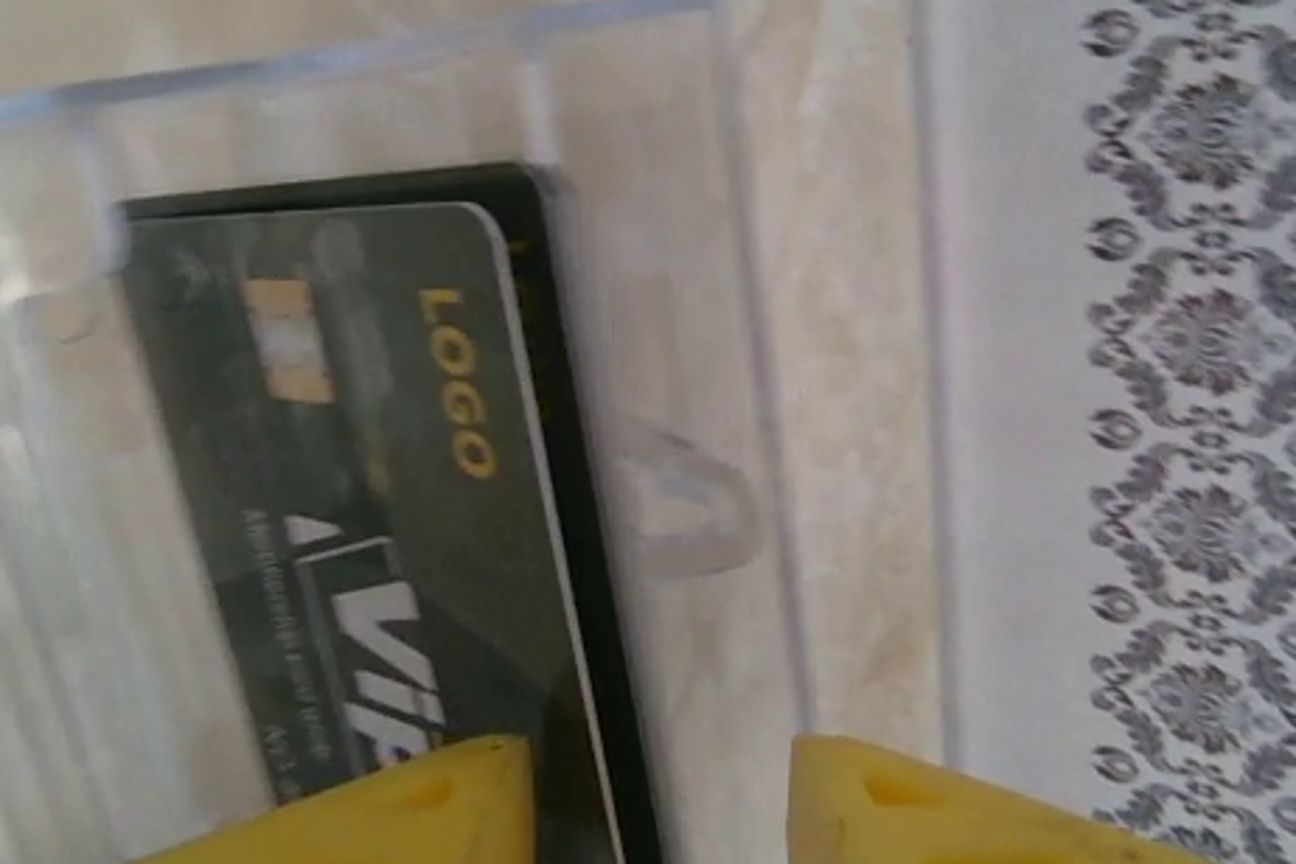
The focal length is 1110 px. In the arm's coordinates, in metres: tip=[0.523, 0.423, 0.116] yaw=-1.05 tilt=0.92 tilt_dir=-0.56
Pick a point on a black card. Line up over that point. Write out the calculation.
Black card: pixel (352, 500)
Going straight down, the gripper lands at: (615, 769)
Offset right in the image ≈ -0.008 m
Offset up in the image ≈ 0.022 m
Image right, in the arm's axes = (cos(yaw), sin(yaw)) = (cos(-1.05), sin(-1.05)) = (0.498, -0.867)
Image up, in the arm's axes = (-sin(yaw), cos(yaw)) = (0.867, 0.498)
Move = offset right × image right + offset up × image up = -0.008 × (0.498, -0.867) + 0.022 × (0.867, 0.498) = (0.015, 0.018) m
Target = tip + move = (0.523, 0.423) + (0.015, 0.018) = (0.538, 0.441) m
Length of the move = √(0.015² + 0.018²) = 0.023 m
Lined up before the move (within 0.02 m)? 0.023 ≥ 0.02, so no
